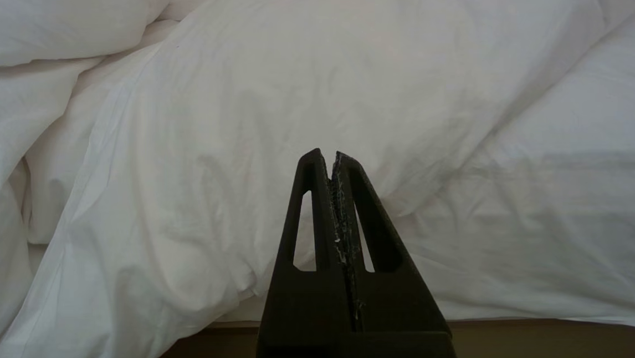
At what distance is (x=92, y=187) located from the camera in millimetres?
288

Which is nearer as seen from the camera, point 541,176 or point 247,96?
point 247,96

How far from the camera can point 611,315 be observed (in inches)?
15.35

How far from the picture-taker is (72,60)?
37.3cm

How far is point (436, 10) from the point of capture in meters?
0.35

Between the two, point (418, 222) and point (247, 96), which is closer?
point (247, 96)

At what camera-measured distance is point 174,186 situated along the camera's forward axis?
283 millimetres

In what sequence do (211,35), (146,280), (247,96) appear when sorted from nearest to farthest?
(146,280) → (247,96) → (211,35)

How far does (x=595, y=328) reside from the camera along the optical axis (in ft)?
1.35

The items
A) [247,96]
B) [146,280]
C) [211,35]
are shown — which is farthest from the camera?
[211,35]

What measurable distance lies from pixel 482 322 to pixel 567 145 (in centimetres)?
21.4

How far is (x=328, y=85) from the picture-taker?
30.6 cm

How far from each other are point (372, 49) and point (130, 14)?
295 millimetres

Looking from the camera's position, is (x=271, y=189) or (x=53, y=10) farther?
(x=53, y=10)

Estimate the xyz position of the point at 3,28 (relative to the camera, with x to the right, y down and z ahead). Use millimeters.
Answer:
(-264, -127, 291)

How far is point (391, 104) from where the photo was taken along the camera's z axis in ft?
0.99

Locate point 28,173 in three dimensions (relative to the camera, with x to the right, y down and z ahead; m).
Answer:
(-0.257, -0.005, 0.309)

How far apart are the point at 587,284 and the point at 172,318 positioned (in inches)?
15.78

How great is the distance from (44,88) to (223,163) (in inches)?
7.37

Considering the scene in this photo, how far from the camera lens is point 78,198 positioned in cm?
29.0

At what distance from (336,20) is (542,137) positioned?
0.747 feet

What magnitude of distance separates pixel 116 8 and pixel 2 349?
0.34 m

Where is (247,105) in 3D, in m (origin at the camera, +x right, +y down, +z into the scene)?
(-0.058, -0.061, 0.297)
